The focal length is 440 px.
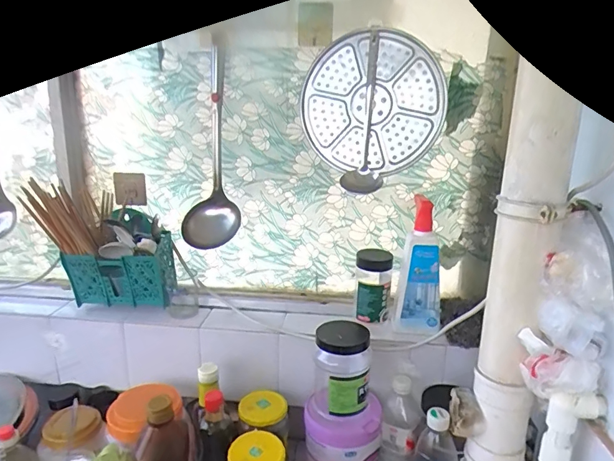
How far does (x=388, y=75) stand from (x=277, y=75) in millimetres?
200

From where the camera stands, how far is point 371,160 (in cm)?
75.9

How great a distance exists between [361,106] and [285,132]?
14.3 centimetres

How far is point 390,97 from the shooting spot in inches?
29.30

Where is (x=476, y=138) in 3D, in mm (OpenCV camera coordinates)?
(299, -163, 772)

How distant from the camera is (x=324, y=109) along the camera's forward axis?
2.529 ft

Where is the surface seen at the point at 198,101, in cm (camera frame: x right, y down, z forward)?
(-19.8, -23.5, 79.8)

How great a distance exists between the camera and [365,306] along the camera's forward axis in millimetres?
769

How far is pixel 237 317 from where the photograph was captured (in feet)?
2.806

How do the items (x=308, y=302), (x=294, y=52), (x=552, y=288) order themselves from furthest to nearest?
(x=308, y=302)
(x=294, y=52)
(x=552, y=288)

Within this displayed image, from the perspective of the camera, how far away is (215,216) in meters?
0.795

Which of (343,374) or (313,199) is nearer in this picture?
(343,374)

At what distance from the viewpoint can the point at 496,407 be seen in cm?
60.5

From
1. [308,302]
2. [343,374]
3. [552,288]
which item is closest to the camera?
[552,288]

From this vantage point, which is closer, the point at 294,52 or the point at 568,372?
the point at 568,372

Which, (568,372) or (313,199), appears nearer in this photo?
(568,372)

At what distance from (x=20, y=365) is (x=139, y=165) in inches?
19.42

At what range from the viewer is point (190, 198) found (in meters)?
0.843

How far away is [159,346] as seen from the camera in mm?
871

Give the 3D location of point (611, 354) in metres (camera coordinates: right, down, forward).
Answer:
(0.369, 0.151, 0.529)

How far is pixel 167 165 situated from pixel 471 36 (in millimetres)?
596

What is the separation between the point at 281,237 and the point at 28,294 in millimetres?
547

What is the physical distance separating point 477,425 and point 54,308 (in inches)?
31.94
